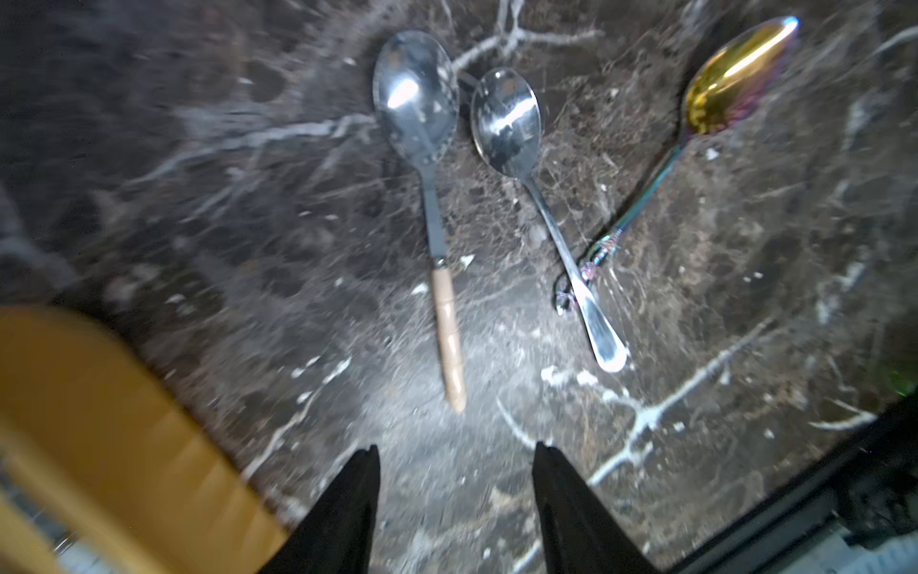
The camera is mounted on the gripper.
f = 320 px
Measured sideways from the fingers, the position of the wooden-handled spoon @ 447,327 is 0.2 centimeters left.
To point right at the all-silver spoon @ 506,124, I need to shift 2.7 centimeters right and 8.0 centimeters up.
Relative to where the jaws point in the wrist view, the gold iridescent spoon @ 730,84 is 9.7 centimeters up.
